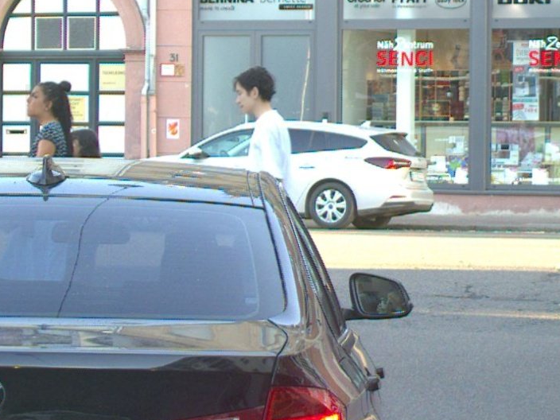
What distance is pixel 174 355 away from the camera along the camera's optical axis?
234 inches

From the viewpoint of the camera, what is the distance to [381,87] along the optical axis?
1691 inches

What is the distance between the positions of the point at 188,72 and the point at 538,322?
2250 centimetres

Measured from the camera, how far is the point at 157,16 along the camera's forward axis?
42.6m

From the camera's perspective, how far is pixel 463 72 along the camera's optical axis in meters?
44.1

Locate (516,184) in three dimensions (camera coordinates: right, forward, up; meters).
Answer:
(3.53, 40.52, 0.39)

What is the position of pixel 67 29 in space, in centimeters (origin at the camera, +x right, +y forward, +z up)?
(-340, 4353, 286)

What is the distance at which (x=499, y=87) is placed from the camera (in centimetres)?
4053

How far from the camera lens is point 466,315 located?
20897 millimetres

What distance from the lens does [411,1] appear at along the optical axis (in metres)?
41.2

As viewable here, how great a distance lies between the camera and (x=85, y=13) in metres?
43.5

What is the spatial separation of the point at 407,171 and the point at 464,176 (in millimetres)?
4626

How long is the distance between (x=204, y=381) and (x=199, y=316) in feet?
1.70

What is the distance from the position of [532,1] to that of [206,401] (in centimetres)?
3566

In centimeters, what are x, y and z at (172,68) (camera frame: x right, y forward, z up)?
(-167, 4244, 219)

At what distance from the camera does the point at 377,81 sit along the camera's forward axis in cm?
4264
